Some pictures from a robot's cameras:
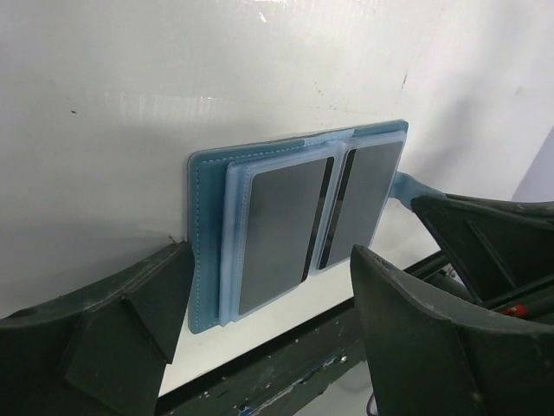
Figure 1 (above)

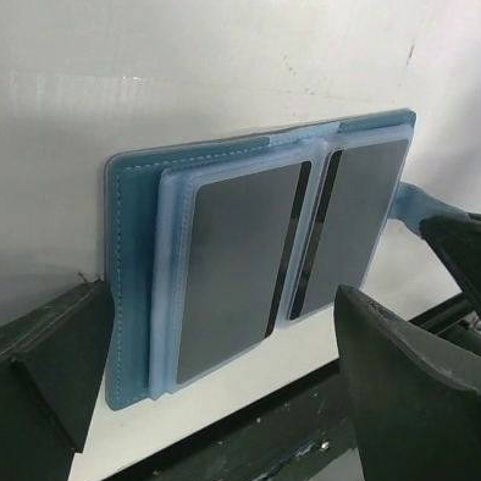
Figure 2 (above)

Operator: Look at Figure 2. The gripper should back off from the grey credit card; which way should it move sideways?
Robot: left
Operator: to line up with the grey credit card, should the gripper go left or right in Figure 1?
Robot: right
